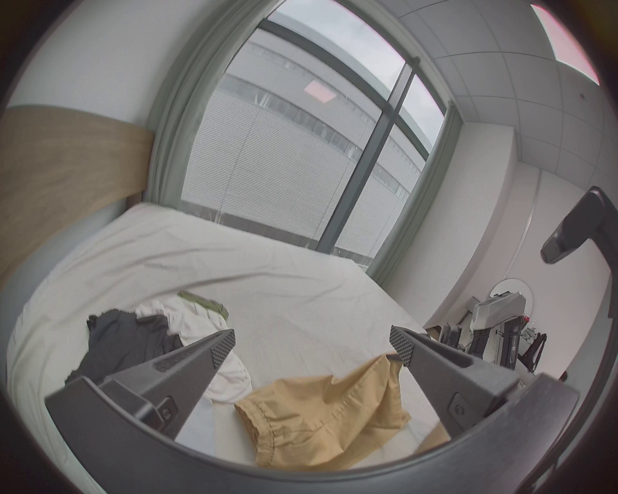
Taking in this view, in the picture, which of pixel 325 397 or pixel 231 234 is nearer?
pixel 325 397

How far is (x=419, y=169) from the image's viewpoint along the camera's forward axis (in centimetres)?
172.0

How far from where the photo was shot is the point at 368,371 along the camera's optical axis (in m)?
0.344

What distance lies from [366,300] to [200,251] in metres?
1.028

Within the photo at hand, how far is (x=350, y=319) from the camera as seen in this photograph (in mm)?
773

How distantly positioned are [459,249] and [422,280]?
1.903ft

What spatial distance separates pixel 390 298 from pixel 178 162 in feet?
6.057

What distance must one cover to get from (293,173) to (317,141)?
352mm

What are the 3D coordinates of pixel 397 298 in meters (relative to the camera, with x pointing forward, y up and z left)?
(1.979, -0.668, -1.172)

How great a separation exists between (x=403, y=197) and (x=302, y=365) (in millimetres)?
2013

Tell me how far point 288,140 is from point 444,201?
1969mm

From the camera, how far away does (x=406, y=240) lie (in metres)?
1.921

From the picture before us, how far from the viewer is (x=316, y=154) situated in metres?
1.310

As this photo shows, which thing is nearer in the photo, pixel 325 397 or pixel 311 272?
pixel 325 397

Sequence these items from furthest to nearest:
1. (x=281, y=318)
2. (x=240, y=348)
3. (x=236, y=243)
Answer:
(x=236, y=243) > (x=281, y=318) > (x=240, y=348)

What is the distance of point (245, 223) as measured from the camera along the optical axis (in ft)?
4.288

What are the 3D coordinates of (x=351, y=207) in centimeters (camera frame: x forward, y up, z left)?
(153.2, 38.2, -40.4)

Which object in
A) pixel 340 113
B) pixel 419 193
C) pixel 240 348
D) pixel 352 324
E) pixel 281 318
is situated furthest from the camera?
pixel 419 193

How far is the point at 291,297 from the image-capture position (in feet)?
2.451

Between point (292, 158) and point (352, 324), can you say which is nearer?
point (352, 324)

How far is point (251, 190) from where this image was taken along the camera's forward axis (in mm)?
1227

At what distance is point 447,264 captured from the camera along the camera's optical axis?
159.0cm

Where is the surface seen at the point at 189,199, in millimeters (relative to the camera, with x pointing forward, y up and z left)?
(1043, 354, 881)
